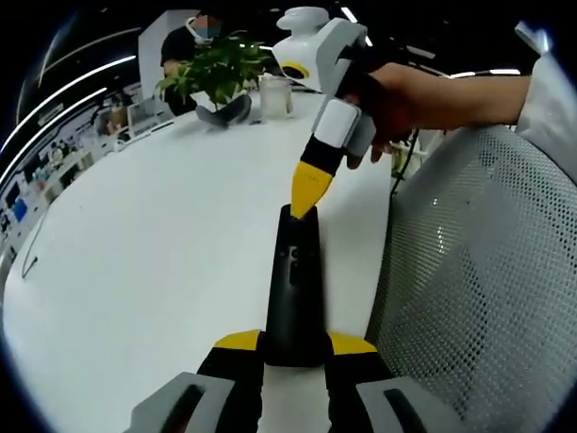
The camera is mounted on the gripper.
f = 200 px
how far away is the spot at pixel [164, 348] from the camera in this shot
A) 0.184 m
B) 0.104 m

B) 0.104 m

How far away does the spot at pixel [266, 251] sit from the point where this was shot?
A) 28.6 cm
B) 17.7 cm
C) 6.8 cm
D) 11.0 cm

B) 17.7 cm

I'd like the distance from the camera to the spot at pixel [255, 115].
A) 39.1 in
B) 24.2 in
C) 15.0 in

B) 24.2 in

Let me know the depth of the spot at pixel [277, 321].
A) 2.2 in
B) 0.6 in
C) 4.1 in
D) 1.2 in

C) 4.1 in

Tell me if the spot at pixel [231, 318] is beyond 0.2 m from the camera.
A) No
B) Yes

A) No

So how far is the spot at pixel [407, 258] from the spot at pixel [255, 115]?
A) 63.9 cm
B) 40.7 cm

A) 63.9 cm

